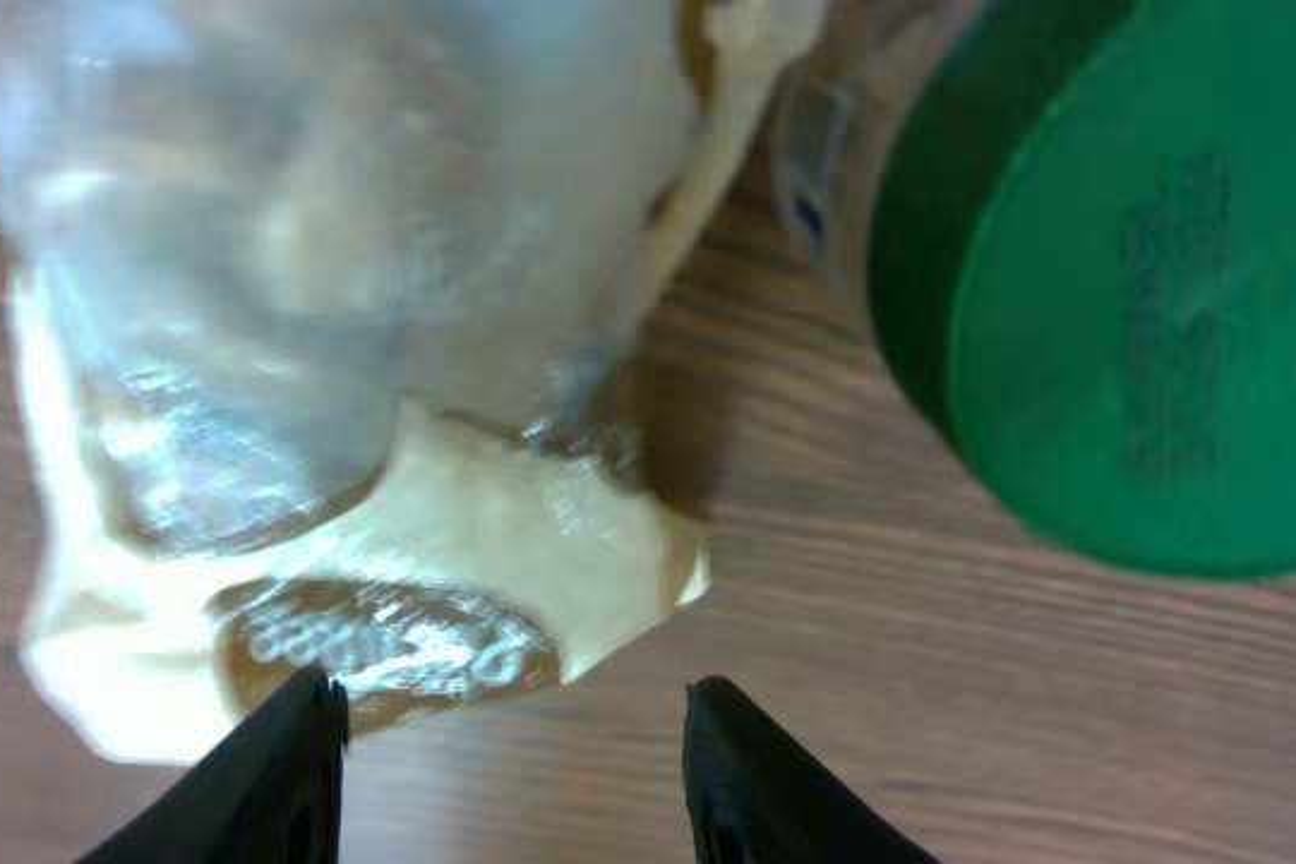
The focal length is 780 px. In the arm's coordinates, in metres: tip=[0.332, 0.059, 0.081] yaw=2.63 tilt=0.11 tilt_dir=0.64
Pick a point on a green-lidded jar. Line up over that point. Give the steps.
Green-lidded jar: at (1045, 147)
Spot straight below the gripper: (553, 398)
Gap right in the image ≈ 0.044 m
Gap up in the image ≈ 0.066 m
Image right, in the arm's axes = (cos(yaw), sin(yaw)) = (cos(2.63), sin(2.63)) = (-0.872, 0.490)
Image up, in the arm's axes = (-sin(yaw), cos(yaw)) = (-0.490, -0.872)
Move = gap right × image right + gap up × image up = 0.044 × (-0.872, 0.490) + 0.066 × (-0.490, -0.872) = (-0.071, -0.036) m
Goal = tip + move = (0.332, 0.059) + (-0.071, -0.036) = (0.261, 0.023) m
Distance to move = √((-0.071)² + (-0.036)²) = 0.080 m
Lined up to begin with (within 0.02 m)? 0.080 ≥ 0.02, so no
